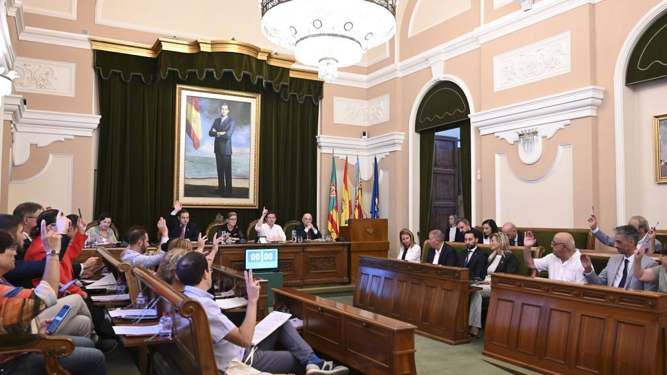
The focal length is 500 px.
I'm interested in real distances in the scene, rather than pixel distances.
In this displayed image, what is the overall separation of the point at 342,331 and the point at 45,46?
27.3 feet

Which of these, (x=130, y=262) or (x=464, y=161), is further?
(x=464, y=161)

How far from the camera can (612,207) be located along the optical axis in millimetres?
6635

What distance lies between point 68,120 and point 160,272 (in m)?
6.73

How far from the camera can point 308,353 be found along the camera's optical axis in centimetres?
292

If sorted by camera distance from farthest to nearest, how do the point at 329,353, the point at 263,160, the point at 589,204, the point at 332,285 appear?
the point at 263,160, the point at 332,285, the point at 589,204, the point at 329,353

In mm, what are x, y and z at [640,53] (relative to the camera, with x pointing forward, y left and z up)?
(6487, -3932, 1712)

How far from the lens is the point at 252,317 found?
8.32 ft

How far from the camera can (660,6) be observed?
6211 mm

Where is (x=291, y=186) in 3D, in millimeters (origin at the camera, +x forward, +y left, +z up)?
(10827, 911, 19)

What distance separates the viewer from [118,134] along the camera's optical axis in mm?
9264

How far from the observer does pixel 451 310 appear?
198 inches

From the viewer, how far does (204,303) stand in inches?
101

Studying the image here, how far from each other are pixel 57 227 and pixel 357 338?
1.99 metres

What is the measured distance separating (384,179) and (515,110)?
374 cm

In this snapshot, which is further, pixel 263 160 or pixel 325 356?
pixel 263 160

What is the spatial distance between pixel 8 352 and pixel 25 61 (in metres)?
7.90

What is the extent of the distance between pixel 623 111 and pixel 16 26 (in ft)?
29.0

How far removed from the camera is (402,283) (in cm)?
571

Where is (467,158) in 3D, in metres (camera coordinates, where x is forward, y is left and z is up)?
(8.98, -2.40, 0.52)

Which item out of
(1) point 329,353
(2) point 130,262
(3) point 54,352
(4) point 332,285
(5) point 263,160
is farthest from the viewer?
(5) point 263,160

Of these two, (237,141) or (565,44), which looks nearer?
(565,44)

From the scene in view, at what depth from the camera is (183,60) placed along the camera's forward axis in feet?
30.9
